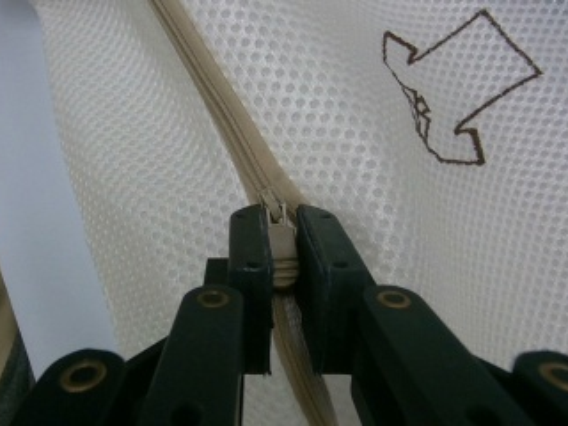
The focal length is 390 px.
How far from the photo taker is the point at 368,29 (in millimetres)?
164

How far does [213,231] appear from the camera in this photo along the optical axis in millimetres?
114

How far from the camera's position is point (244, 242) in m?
0.084

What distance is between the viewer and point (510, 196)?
0.148 m

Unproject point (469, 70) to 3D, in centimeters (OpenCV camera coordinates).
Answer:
(7.4, -5.8, 16.3)

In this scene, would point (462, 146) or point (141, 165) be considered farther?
point (462, 146)

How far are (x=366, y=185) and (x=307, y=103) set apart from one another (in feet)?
0.090

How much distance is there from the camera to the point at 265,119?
0.110 m

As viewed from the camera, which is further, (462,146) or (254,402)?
(462,146)

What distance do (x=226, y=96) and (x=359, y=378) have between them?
0.084m

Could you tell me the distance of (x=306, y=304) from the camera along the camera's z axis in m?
0.087

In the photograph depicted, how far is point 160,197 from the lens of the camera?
124 millimetres

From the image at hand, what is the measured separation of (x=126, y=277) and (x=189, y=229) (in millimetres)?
33

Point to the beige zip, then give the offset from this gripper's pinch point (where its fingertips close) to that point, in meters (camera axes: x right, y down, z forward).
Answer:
(226, 107), offset (-0.015, -0.038, 0.002)

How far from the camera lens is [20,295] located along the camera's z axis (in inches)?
5.96

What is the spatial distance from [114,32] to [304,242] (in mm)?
126

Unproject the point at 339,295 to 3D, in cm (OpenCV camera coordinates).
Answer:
(1.0, 1.6, 7.6)

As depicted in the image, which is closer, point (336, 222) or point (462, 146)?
point (336, 222)
